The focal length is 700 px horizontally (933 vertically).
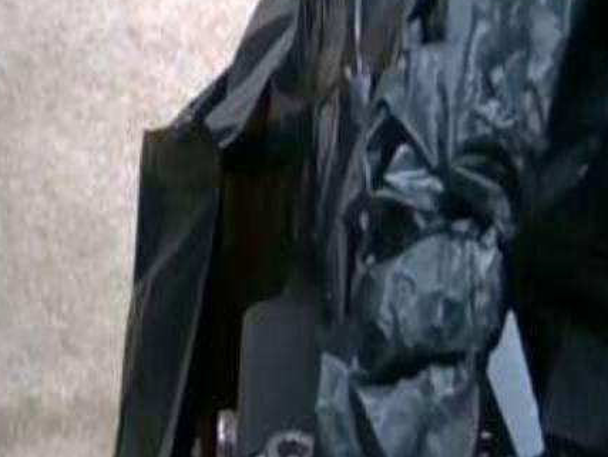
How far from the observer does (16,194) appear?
560mm

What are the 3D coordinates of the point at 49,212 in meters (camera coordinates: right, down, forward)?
(-0.208, -0.009, 0.559)

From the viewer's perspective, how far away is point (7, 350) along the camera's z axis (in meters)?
0.486

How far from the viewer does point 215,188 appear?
151 mm

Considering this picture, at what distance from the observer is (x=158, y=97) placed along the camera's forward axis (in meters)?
0.666

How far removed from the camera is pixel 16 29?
65.6 cm

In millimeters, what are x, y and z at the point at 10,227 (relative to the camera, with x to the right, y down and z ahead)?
(-232, -1, 541)

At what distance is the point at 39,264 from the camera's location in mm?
531

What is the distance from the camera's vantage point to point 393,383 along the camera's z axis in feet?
0.306

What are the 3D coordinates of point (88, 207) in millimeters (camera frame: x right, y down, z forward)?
(-180, -13, 575)

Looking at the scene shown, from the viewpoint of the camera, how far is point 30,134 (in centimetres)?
59.6

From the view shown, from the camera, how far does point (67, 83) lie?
0.639 meters
